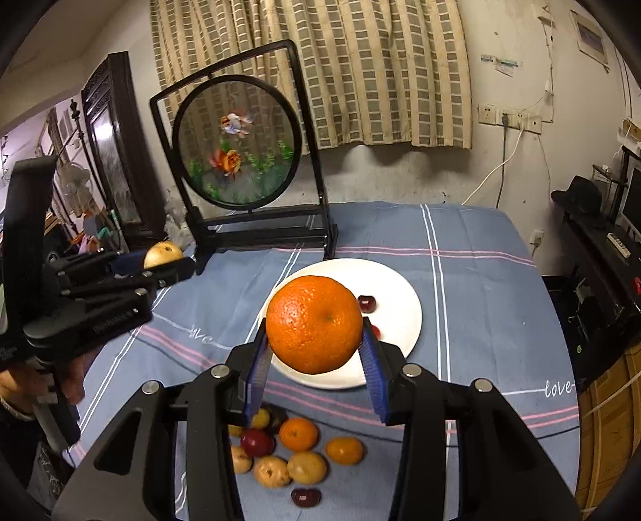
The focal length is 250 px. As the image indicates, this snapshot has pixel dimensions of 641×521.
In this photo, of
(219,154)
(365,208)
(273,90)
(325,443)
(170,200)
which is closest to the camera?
(325,443)

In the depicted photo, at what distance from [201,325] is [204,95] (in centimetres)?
46.1

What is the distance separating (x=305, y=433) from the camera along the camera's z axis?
0.237 metres

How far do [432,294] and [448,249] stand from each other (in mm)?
128

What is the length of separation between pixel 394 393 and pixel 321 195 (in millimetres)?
442

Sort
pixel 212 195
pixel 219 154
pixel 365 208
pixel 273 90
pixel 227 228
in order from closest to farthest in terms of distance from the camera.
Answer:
pixel 273 90
pixel 219 154
pixel 212 195
pixel 365 208
pixel 227 228

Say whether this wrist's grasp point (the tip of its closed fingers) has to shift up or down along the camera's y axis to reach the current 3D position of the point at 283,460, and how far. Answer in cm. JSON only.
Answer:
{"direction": "down", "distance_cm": 20.4}

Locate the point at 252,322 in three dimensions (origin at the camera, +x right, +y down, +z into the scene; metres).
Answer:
(-0.118, 0.110, 0.428)

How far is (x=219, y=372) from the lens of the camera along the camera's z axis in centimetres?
7.2

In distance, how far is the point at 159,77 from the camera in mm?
840

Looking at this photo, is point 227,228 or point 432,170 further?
point 432,170

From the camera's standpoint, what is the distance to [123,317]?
3.92 inches

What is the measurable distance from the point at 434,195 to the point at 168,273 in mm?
1148

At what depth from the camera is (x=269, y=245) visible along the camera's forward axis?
0.609m

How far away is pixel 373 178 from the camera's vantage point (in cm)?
108.5

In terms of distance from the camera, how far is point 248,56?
12.38 inches

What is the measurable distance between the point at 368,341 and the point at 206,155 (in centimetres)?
52.0

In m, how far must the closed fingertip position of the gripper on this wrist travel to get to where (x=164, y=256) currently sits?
0.133

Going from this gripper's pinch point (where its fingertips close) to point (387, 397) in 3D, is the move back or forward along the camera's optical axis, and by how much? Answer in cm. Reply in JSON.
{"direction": "back", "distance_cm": 6.4}

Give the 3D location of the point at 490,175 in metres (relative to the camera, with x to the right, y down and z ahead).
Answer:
(0.767, -0.381, 0.846)

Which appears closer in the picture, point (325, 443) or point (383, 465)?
point (383, 465)

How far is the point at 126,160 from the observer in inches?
43.26

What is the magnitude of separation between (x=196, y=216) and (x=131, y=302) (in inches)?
21.10

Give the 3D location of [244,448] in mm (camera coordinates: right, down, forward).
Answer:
(-90, 229, 228)

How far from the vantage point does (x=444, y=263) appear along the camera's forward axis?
43.0 centimetres

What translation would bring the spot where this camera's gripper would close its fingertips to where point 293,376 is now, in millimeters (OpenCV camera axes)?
(-33, 115, 170)

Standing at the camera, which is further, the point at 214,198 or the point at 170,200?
the point at 170,200
